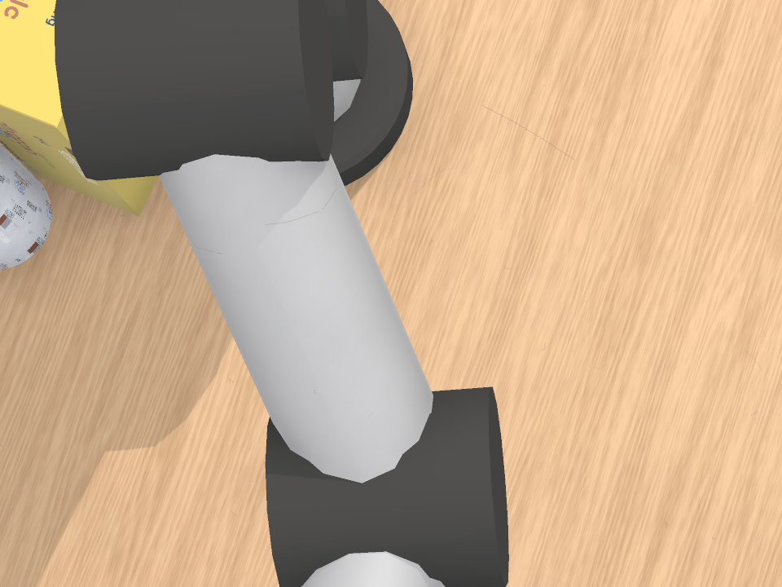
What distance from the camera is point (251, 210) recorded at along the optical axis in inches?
40.51

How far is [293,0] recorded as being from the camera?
3.237 feet

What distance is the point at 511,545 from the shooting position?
1.299 m

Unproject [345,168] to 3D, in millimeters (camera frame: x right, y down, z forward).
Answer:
(-27, -75, 1328)

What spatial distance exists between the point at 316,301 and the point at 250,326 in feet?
0.118

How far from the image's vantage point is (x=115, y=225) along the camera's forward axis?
4.503 ft

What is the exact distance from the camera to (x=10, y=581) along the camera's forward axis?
1.332 meters

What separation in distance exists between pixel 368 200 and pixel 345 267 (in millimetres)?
303

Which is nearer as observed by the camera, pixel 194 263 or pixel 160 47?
pixel 160 47

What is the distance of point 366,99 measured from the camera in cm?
133.3

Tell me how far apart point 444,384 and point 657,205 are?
0.546 feet

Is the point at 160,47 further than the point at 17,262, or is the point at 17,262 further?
the point at 17,262

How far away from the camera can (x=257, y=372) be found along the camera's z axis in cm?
108.1

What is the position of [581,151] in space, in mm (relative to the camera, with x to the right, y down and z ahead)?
(115, -86, 1345)

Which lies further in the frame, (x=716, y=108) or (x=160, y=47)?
(x=716, y=108)

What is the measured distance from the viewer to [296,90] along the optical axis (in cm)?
98.7

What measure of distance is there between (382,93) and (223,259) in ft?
1.030

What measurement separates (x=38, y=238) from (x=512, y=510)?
13.12 inches

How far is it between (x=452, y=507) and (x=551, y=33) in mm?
391

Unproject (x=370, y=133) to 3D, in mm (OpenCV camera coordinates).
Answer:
(-12, -95, 1328)

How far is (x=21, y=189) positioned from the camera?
51.63 inches
